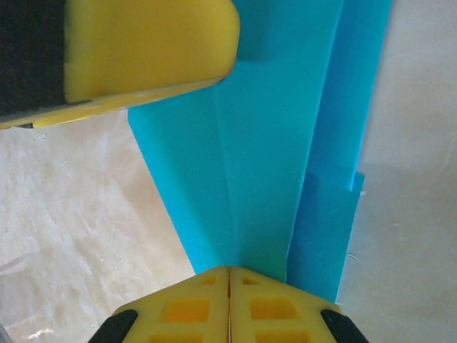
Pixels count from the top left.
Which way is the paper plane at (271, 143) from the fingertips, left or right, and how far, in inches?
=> 0.5 right
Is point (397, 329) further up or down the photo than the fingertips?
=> down
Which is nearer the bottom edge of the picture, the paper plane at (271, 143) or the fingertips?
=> the fingertips
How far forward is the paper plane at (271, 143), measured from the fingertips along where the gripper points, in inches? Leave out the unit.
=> 0.5
